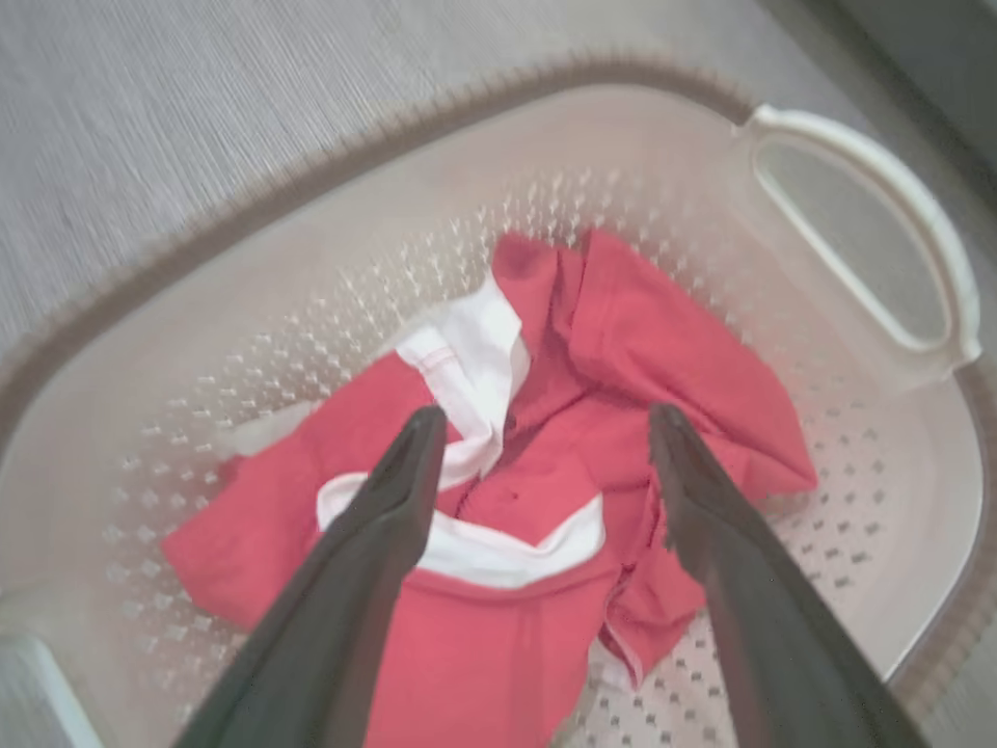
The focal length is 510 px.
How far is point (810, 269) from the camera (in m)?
0.199
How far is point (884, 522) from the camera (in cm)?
18.9
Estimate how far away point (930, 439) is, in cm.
18.1
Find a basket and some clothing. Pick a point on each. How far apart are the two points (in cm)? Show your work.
Basket: pixel (214, 239), depth ≈ 15.7 cm
Clothing: pixel (672, 352), depth ≈ 25.4 cm
Gap across the image ≈ 16.8 cm
Depth gap = 25.4 - 15.7 = 9.7 cm
Distance = sqrt(gap across the image^2 + depth gap^2) = sqrt(16.8^2 + 9.7^2) = 19.4 cm
